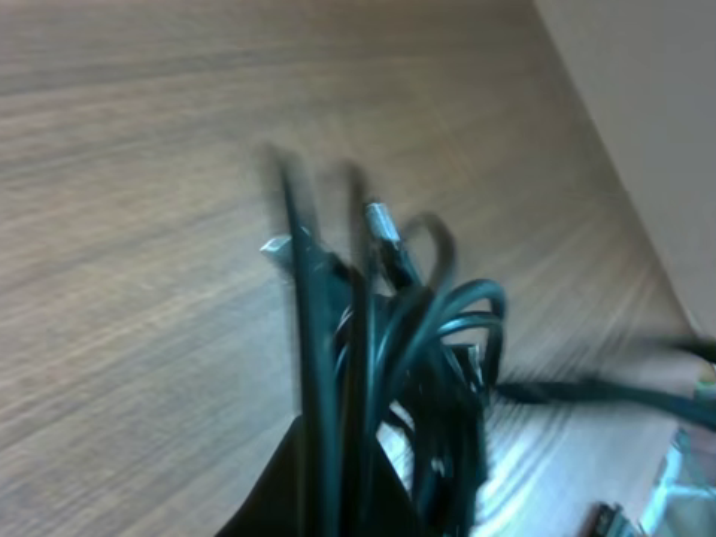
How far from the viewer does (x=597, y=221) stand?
0.636 metres

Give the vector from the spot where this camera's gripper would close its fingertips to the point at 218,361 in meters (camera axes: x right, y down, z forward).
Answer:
(-0.078, 0.022, 0.190)

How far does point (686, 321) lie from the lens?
0.726 meters

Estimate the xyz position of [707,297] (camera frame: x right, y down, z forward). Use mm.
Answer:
(502, 42, 715)

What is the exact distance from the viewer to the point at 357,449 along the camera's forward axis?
76mm

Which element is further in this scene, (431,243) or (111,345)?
(431,243)

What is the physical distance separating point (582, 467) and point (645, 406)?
0.163 m

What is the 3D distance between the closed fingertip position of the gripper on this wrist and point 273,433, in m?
0.215

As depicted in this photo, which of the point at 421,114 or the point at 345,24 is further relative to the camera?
the point at 421,114

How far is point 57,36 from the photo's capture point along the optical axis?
277 millimetres

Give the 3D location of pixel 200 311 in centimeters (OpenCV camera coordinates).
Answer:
(-9.5, 2.5, 28.6)

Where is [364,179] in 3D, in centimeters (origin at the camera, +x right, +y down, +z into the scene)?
(0.5, -7.3, 40.0)

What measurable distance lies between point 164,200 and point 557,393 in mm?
402

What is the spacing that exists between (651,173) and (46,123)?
730 mm

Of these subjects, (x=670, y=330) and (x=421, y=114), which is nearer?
(x=421, y=114)

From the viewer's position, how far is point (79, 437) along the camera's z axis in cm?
23.2

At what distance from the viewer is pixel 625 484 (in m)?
0.512

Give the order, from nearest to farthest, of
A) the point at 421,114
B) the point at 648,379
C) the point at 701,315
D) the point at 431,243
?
1. the point at 431,243
2. the point at 421,114
3. the point at 648,379
4. the point at 701,315

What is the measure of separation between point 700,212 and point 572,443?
41.2 cm

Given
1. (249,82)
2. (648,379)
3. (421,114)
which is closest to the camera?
(249,82)

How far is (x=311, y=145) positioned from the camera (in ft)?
1.226

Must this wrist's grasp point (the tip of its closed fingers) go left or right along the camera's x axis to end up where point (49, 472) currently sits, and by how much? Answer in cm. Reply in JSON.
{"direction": "left", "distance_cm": 14.1}

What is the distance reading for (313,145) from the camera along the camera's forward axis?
376 millimetres

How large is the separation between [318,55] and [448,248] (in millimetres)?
200

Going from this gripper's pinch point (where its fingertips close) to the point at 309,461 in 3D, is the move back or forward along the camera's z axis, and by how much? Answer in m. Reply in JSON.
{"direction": "back", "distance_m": 0.022}

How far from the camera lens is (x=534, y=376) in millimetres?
468

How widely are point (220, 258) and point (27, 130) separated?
0.126 metres
